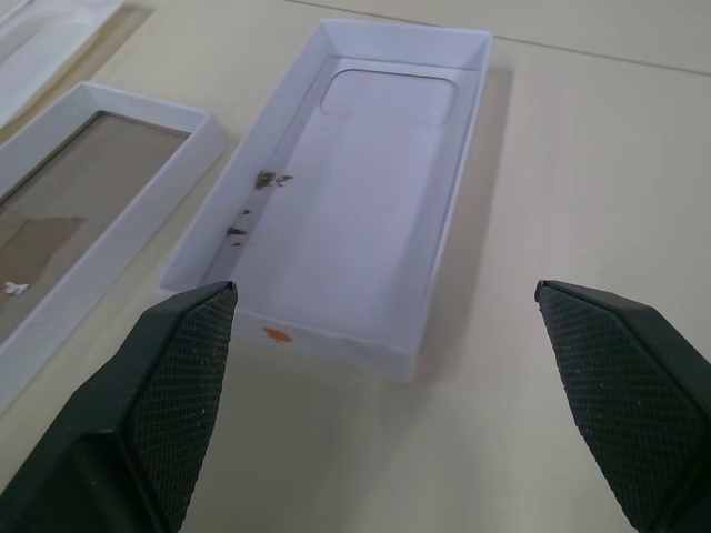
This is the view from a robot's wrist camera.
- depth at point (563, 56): 10 inches.
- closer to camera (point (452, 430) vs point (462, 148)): Point (452, 430).
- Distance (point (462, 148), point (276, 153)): 4 inches.
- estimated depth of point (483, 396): 6 inches.
